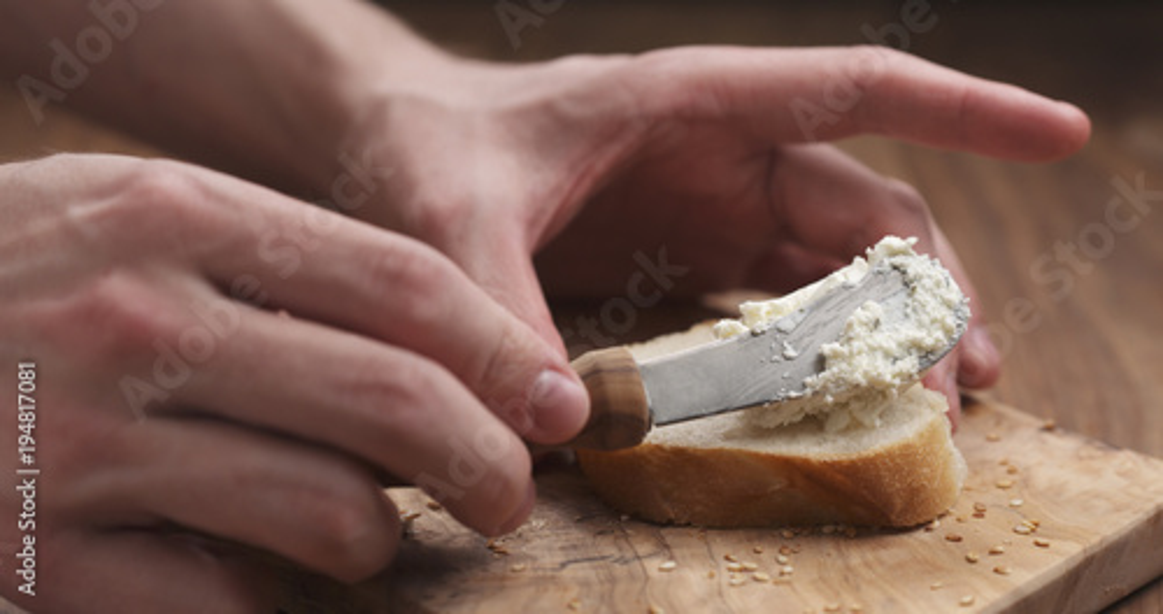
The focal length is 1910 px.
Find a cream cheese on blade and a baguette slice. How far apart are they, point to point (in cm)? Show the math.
Cream cheese on blade: at (861, 340), depth ≈ 38.7 cm
Baguette slice: at (782, 468), depth ≈ 39.2 cm
Difference in the image plane ≈ 3.1 cm
Depth difference = 39.2 − 38.7 = 0.5 cm
Distance = √(difference in the image plane² + depth difference²) = √(3.1² + 0.5²) = 3.1 cm
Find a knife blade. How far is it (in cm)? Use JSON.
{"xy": [729, 368], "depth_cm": 38.6}
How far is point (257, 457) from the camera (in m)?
0.342
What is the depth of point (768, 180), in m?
0.509
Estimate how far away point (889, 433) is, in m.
0.397
